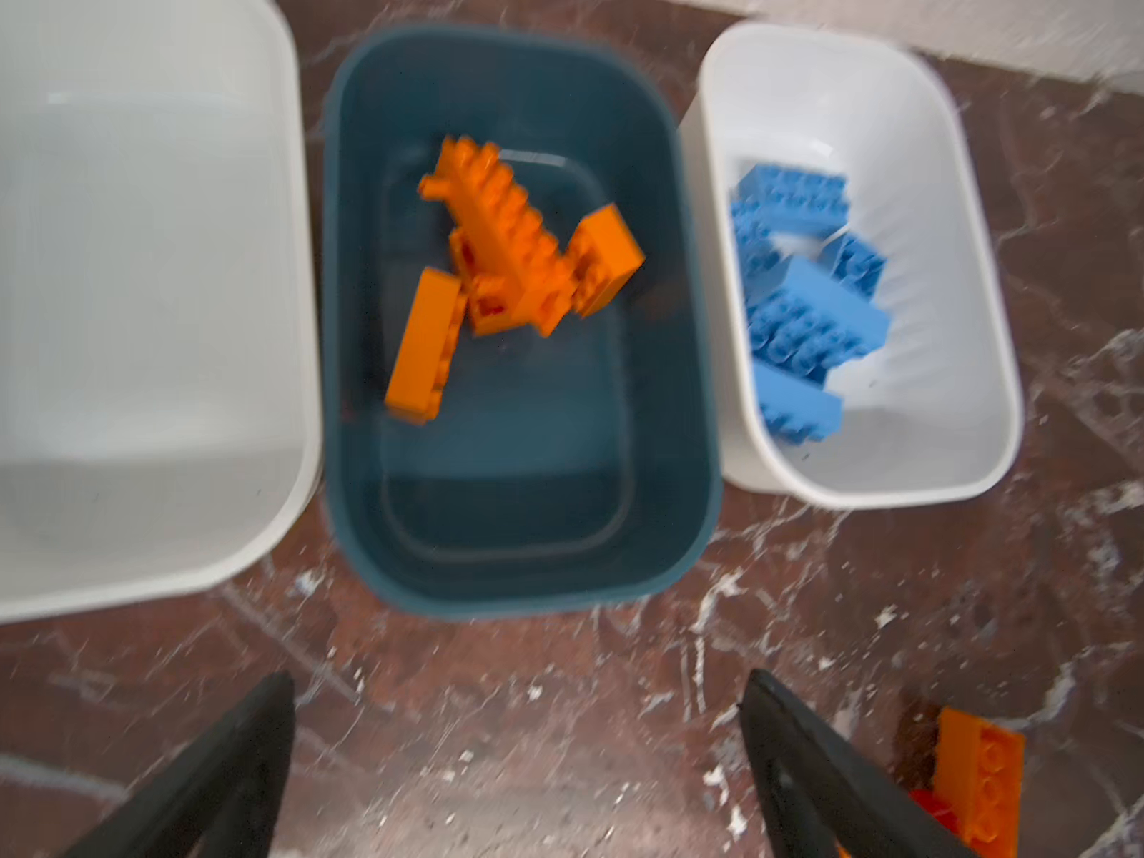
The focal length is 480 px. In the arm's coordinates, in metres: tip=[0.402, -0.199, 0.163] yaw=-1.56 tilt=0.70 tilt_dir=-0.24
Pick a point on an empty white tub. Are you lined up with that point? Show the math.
Empty white tub: pixel (55, 297)
Spot straight below the gripper: (464, 626)
Offset right in the image: about -0.189 m
Offset up in the image: about 0.136 m
Image right, in the arm's axes = (cos(yaw), sin(yaw)) = (cos(-1.56), sin(-1.56)) = (0.011, -1.000)
Image up, in the arm's axes = (-sin(yaw), cos(yaw)) = (1.000, 0.011)
Move = offset right * image right + offset up * image up = -0.189 * (0.011, -1.000) + 0.136 * (1.000, 0.011) = (0.134, 0.190) m
Goal = tip + move = (0.402, -0.199) + (0.134, 0.190) = (0.536, -0.009) m
Distance to move = sqrt(0.134^2 + 0.190^2) = 0.232 m
Lined up (within 0.02 m)? 0.232 >= 0.02, so no
